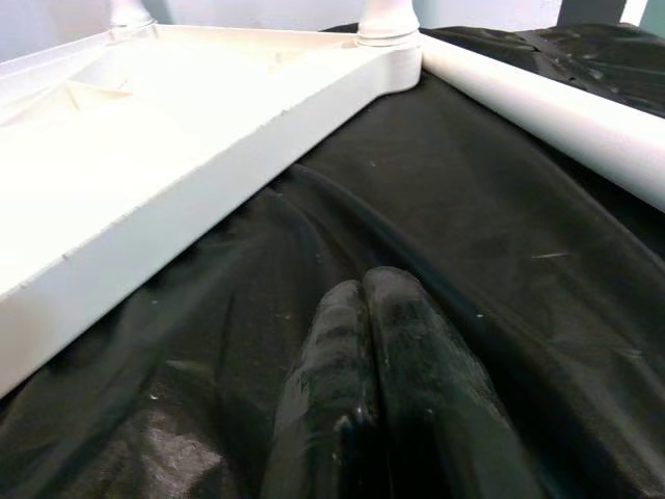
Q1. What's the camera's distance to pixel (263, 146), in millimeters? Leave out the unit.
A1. 177

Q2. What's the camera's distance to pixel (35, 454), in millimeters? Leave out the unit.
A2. 102

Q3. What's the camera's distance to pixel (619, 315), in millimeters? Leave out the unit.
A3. 114

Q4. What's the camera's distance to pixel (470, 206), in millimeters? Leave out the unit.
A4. 166

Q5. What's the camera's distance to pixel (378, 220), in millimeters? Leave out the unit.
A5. 147

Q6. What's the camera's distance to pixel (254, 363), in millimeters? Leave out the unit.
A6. 114

